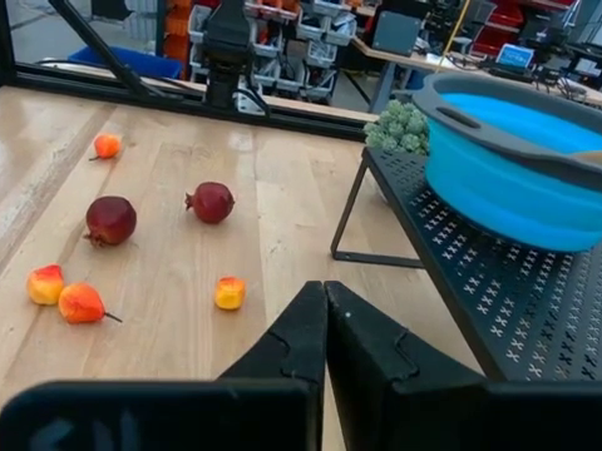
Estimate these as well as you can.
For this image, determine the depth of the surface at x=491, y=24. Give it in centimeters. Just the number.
415
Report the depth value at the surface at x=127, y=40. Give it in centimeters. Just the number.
269
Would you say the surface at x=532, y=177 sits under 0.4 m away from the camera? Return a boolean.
True
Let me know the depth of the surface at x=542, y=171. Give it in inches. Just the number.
10
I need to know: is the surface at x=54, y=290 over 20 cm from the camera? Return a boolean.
True
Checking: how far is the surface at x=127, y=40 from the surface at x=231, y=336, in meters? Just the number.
2.92
